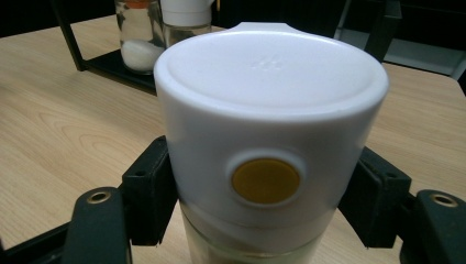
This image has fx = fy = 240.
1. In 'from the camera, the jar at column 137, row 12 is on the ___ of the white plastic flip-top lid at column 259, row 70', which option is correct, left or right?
left
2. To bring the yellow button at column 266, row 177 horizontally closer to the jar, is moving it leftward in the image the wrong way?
no
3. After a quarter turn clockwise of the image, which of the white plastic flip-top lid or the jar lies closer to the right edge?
the jar
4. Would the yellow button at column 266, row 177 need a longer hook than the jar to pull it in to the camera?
no
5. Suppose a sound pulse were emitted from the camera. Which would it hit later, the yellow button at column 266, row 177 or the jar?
the jar
